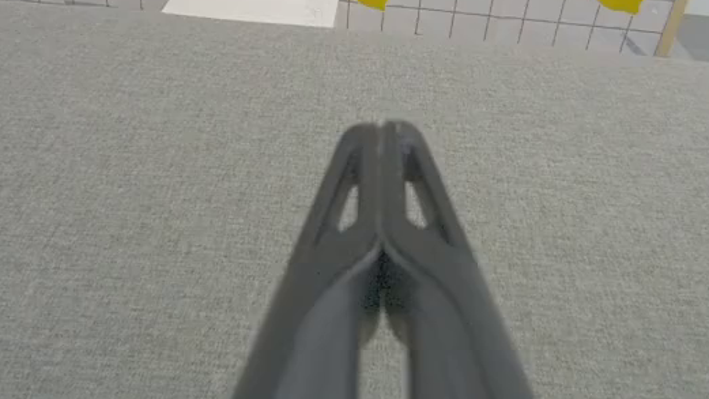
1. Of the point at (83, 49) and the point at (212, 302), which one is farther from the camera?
The point at (83, 49).
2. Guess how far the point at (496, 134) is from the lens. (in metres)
~0.317 meters.
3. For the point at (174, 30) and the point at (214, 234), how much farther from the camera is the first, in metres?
~0.128 meters.
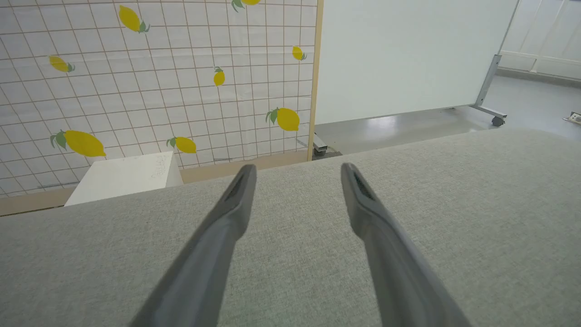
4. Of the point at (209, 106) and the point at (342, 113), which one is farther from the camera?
The point at (342, 113).
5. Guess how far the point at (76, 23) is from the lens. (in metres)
~0.465 meters.
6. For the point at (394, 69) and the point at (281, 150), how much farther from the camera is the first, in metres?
~0.211 meters.
